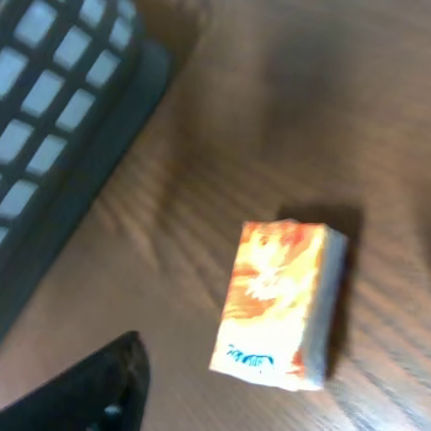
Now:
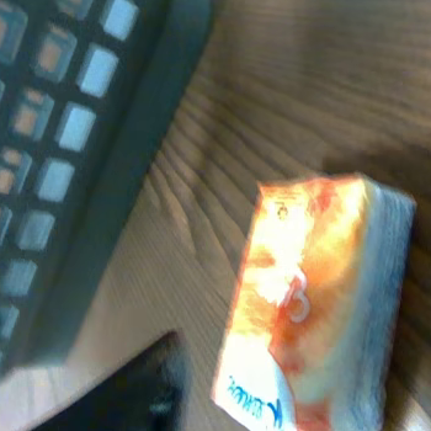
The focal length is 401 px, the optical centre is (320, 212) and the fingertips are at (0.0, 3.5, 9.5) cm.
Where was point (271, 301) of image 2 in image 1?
[258, 297]
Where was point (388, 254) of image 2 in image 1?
[333, 269]
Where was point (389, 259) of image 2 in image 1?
[333, 272]
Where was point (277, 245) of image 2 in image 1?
[259, 262]
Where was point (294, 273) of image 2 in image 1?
[274, 280]
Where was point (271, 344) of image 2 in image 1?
[263, 321]
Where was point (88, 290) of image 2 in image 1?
[20, 300]
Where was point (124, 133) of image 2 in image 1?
[86, 161]
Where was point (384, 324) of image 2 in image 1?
[328, 310]
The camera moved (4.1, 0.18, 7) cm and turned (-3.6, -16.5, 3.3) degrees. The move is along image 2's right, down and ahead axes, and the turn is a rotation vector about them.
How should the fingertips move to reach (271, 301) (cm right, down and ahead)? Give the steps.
Same point in image 1: (258, 297)
Lens distortion: small
Corrected for the turn = (258, 297) rotated by (3.6, 16.5, -3.3) degrees = (379, 271)
Parallax in x = 379 - 271 = 108 px
Pixels from centre = 379 - 320 = 59 px
Depth = (focal length · move right - pixels from centre · move ahead) / parallax = (401 · 4.1 - 59 · 7) / 108 = (1644.1 - 413) / 108 = 1231.1 / 108 = 11.4 cm
Right of the camera = (x - centre x) · depth / focal length = (271 - 320) · 11.4 / 401 = -1.4 cm
Down from the camera = (y - centre y) · depth / focal length = (301 - 212) · 11.4 / 401 = 2.5 cm
Offset = (right, down, depth) - fingertips = (-1.4, 2.5, 11.4) - (0.0, 3.5, 9.5) = (-1.4, -1.0, 1.9) cm
Would closing now pinch that exact spot? no
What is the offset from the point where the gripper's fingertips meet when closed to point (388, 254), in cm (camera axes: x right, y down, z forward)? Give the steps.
Same point in image 1: (333, 269)
Lens distortion: small
Corrected for the turn = (333, 269) rotated by (3.6, 16.5, -3.3) degrees = (455, 241)
Parallax in x = 455 - 388 = 67 px
Pixels from centre = 455 - 320 = 135 px
Depth = (focal length · move right - pixels from centre · move ahead) / parallax = (401 · 4.1 - 135 · 7) / 67 = (1644.1 - 945) / 67 = 699.1 / 67 = 10.4 cm
Right of the camera = (x - centre x) · depth / focal length = (388 - 320) · 10.4 / 401 = 1.8 cm
Down from the camera = (y - centre y) · depth / focal length = (254 - 212) · 10.4 / 401 = 1.1 cm
Offset = (right, down, depth) - fingertips = (1.8, 1.1, 10.4) - (0.0, 3.5, 9.5) = (1.8, -2.4, 0.9) cm
Would closing now pinch that exact spot? no
